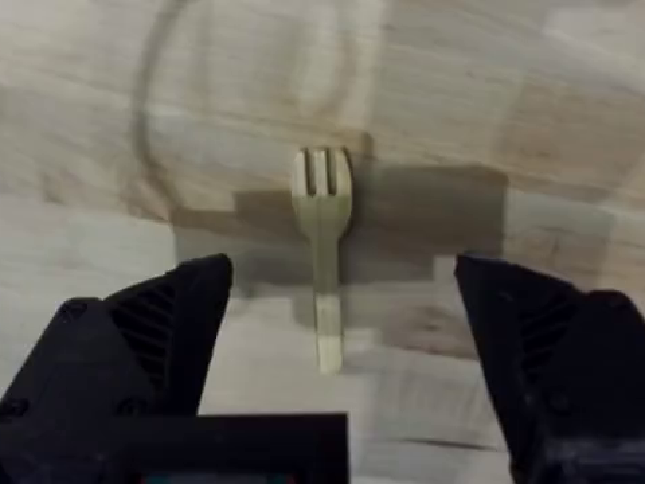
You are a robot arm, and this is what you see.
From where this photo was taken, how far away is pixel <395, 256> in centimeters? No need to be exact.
23 cm
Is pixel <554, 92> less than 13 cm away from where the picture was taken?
nope
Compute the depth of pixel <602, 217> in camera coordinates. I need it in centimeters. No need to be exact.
22 cm
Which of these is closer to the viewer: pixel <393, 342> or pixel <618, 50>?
pixel <618, 50>
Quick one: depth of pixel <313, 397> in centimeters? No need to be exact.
26 cm
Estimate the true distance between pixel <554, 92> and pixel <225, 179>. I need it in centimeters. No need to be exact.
14 cm
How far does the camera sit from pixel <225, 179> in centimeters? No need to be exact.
21 cm
